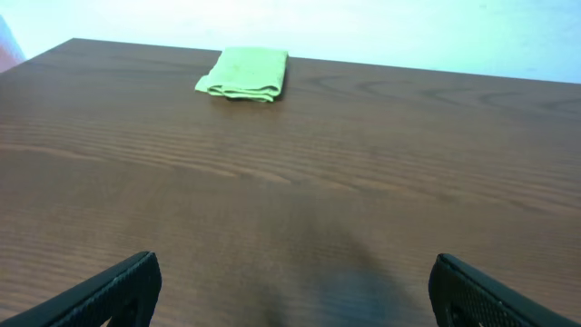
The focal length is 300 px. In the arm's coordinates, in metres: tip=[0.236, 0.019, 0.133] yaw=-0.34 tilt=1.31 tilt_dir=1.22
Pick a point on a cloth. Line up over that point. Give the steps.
Cloth: pixel (245, 76)
Where the gripper would land: below the image
Offset right in the image ≈ -0.069 m
Offset up in the image ≈ 0.383 m
Image right, in the arm's axes = (cos(yaw), sin(yaw)) = (cos(-0.34), sin(-0.34)) = (0.943, -0.333)
Image up, in the arm's axes = (-sin(yaw), cos(yaw)) = (0.333, 0.943)
Move = offset right × image right + offset up × image up = -0.069 × (0.943, -0.333) + 0.383 × (0.333, 0.943) = (0.062, 0.384) m
New position = tip + move = (0.236, 0.019) + (0.062, 0.384) = (0.298, 0.403) m
Length of the move = √(0.062² + 0.384²) = 0.389 m
Already lined up (within 0.02 m)? 0.389 ≥ 0.02, so no
